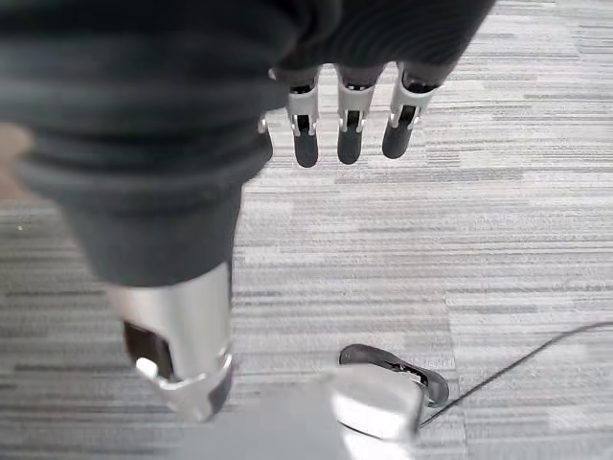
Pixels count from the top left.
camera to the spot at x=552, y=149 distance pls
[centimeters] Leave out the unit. 61.9
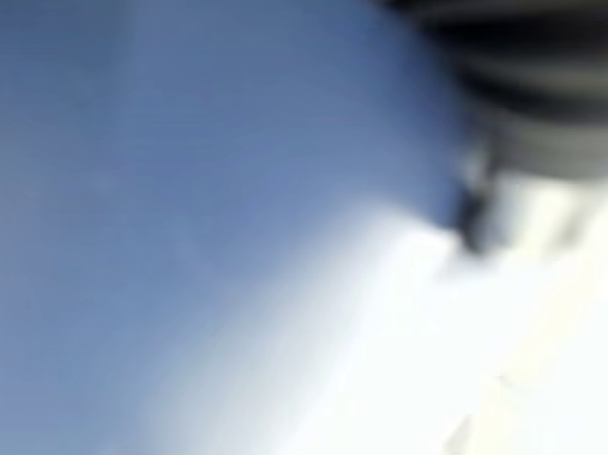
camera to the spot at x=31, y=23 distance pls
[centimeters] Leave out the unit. 7.0
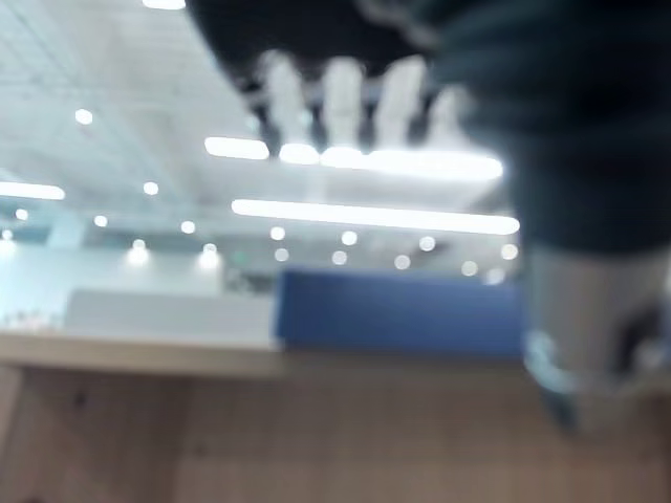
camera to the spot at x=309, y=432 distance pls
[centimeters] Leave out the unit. 38.6
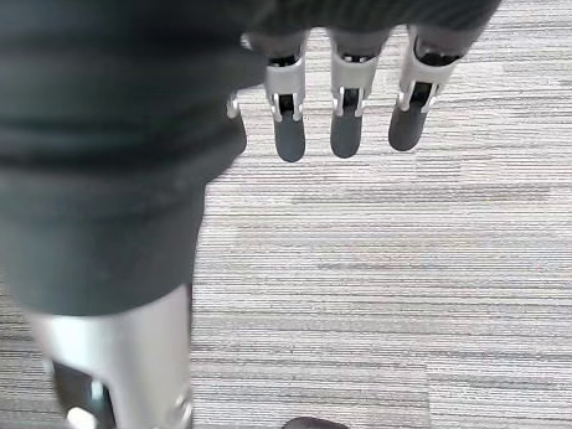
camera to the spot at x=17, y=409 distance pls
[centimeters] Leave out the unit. 50.7
